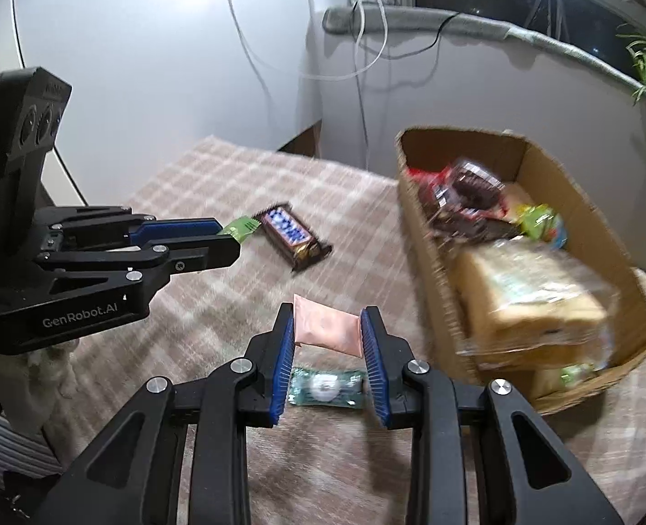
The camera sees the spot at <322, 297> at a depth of 8.1 inches.
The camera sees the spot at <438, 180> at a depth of 8.6 inches.
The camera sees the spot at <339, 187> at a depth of 11.3 inches.
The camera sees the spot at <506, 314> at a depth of 4.0 inches.
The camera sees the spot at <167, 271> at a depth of 5.0 inches.
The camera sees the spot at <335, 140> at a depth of 29.1 inches.
